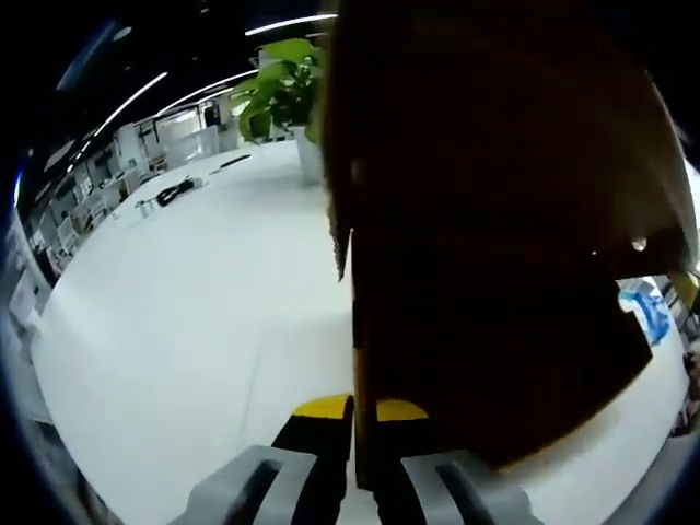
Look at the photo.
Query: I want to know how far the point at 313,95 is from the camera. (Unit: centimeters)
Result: 27.9
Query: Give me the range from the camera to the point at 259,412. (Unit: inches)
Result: 6.1
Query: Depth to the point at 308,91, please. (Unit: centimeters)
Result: 27.1
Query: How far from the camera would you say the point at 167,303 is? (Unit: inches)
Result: 8.8
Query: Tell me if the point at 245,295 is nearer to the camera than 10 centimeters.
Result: Nope
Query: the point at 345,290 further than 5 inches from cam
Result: Yep
